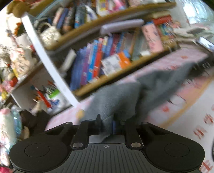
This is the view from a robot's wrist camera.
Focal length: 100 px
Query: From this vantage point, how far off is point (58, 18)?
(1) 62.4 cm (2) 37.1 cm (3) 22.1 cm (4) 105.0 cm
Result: 2
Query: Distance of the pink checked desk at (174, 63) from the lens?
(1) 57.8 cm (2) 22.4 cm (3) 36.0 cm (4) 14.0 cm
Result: 3
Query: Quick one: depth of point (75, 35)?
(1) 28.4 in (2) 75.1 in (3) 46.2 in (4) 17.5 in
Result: 4
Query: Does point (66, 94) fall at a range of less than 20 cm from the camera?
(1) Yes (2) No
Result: 2
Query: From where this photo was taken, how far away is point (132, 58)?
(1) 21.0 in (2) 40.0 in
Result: 1
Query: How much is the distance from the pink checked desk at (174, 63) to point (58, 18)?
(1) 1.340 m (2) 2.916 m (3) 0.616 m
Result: 3
